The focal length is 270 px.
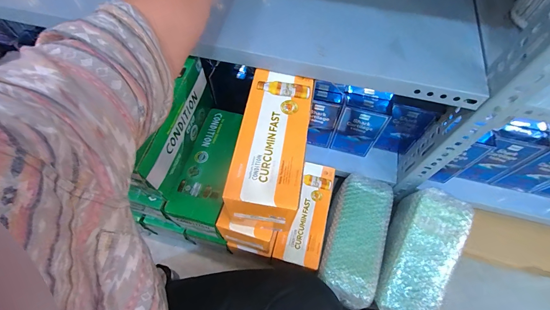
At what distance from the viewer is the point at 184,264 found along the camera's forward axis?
0.650 metres

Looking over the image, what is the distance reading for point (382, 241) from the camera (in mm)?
548

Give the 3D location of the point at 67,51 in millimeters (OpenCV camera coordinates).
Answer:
(-174, -87, 223)

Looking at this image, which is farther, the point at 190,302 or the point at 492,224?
the point at 492,224

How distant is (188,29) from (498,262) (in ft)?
2.595

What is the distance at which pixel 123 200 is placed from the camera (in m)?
0.253

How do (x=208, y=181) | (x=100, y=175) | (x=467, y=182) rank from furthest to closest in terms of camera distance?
(x=467, y=182), (x=208, y=181), (x=100, y=175)

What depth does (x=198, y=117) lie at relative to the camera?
50.3 centimetres

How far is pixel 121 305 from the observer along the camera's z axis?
0.264m

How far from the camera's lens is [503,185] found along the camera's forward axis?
621mm

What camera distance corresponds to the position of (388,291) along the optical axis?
51.0 cm

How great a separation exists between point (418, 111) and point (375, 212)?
222 mm

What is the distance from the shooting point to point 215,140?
0.524m

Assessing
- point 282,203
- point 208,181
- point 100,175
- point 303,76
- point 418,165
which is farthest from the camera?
point 418,165

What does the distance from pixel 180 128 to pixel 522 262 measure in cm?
78.6

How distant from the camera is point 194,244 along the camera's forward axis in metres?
0.668

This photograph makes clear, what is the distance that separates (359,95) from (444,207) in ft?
0.896

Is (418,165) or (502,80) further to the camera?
(418,165)

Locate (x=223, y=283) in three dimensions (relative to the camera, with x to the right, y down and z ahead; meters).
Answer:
(-0.092, 0.229, 0.478)

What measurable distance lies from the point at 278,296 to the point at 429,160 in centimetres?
37.3

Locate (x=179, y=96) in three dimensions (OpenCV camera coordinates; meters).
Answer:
(-0.151, -0.092, 0.423)

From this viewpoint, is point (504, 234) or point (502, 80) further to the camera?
point (504, 234)

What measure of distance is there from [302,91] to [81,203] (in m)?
0.307
